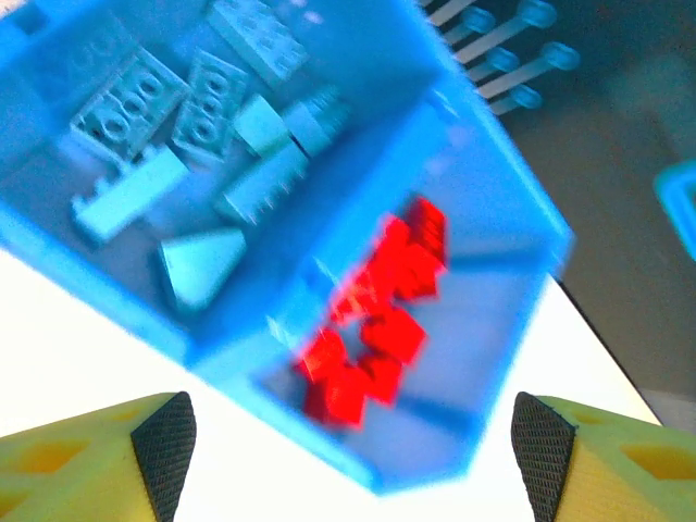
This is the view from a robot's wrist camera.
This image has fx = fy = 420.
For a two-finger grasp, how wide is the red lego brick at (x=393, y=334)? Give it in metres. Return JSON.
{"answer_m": 0.049}
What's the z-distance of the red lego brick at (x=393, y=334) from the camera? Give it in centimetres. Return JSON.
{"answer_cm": 32.6}
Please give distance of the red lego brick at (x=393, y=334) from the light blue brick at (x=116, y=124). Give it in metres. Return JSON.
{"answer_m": 0.230}
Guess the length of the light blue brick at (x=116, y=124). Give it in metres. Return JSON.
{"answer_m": 0.066}
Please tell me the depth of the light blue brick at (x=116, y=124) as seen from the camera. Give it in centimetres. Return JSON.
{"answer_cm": 23.6}
